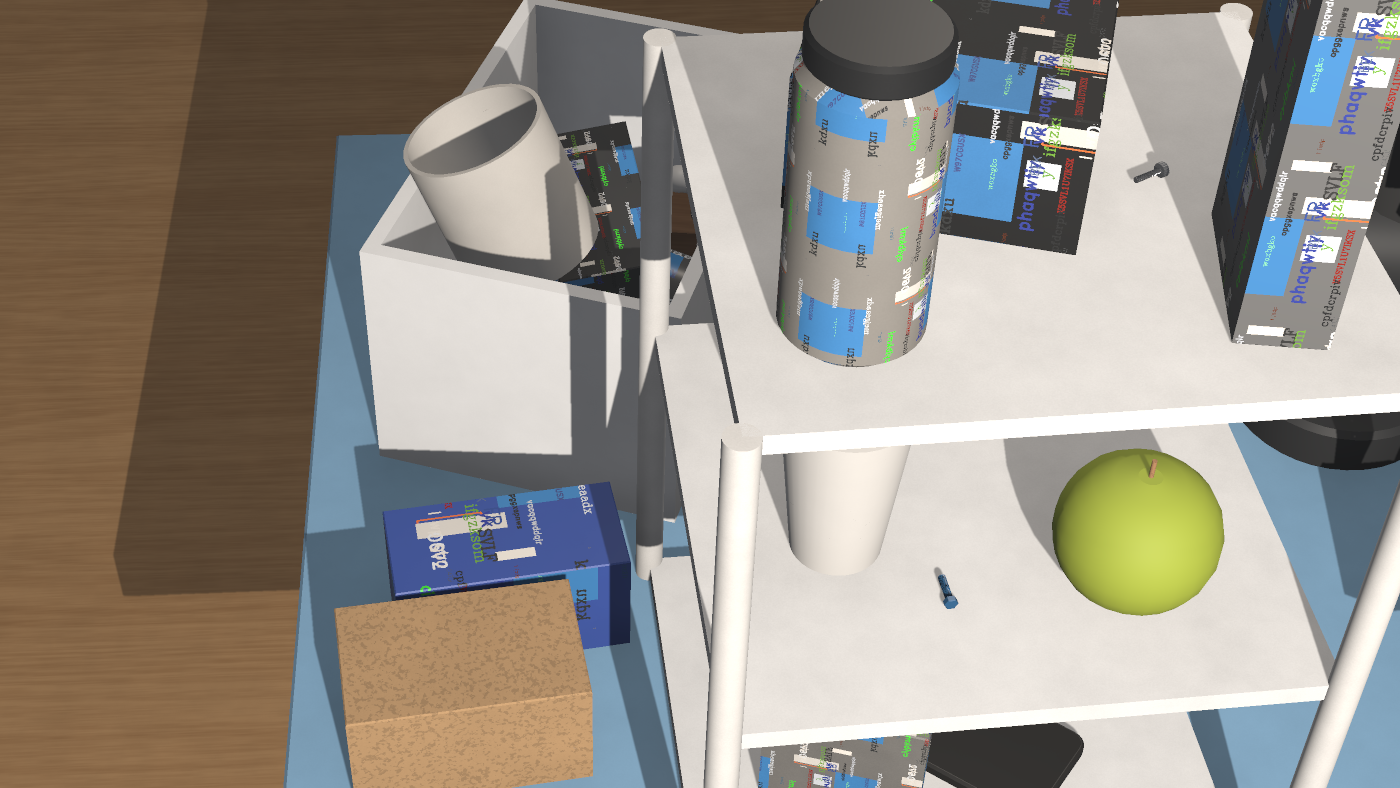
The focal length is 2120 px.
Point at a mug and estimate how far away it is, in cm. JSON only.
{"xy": [506, 193], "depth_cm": 126.7}
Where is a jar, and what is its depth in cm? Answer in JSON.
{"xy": [866, 177], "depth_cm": 79.9}
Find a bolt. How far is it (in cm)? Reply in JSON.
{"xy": [947, 593], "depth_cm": 102.9}
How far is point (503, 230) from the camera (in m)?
1.28
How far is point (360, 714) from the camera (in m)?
1.13
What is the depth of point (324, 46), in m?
3.16
